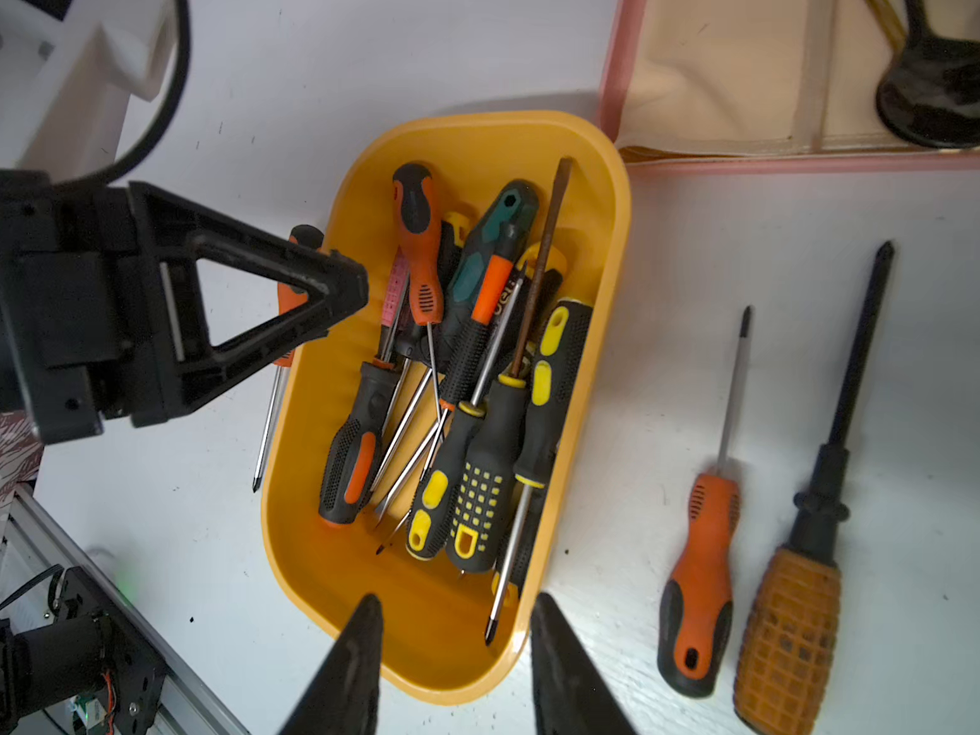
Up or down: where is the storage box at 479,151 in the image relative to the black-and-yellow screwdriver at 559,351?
Up.
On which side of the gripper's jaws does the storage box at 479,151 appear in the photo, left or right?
Right.
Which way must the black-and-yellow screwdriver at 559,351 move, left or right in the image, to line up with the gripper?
Left.
